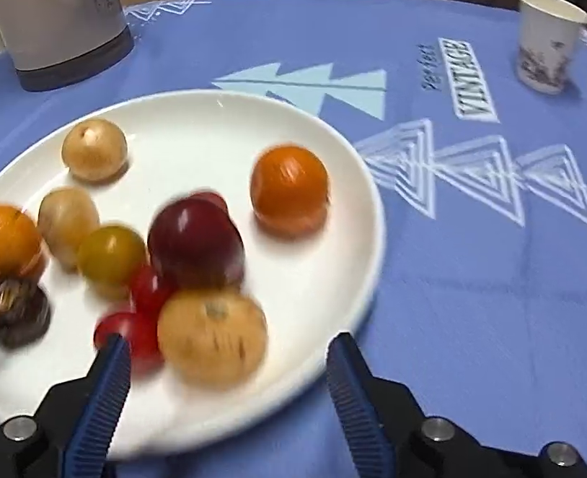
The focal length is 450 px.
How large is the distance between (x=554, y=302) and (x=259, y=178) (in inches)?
6.95

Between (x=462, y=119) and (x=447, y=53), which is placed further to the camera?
(x=447, y=53)

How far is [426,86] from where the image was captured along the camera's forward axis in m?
0.372

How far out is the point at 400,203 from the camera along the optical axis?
0.895ft

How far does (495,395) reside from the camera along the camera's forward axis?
183 millimetres

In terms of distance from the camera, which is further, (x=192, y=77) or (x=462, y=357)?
(x=192, y=77)

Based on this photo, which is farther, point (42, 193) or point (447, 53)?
point (447, 53)

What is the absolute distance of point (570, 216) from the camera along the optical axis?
10.04 inches

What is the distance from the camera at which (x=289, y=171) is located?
8.77 inches

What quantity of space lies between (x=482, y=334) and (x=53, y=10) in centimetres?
49.1

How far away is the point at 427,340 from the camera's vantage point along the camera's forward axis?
207 millimetres

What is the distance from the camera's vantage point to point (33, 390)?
0.595ft

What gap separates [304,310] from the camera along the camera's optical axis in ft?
0.696

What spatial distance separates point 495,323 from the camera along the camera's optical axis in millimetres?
209

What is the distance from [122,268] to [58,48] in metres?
0.357

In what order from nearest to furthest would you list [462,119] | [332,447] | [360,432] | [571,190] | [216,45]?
1. [360,432]
2. [332,447]
3. [571,190]
4. [462,119]
5. [216,45]

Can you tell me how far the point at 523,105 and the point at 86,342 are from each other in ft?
1.268

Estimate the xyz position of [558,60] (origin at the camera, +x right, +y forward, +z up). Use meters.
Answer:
(0.254, 0.336, 0.161)

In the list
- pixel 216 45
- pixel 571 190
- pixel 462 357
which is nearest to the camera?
pixel 462 357

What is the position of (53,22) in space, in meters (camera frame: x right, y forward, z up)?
(-0.255, 0.392, 0.240)

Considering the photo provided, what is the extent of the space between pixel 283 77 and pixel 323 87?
0.043m

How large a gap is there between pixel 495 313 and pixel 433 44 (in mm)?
335

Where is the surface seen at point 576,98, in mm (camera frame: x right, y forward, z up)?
(286, 358, 134)
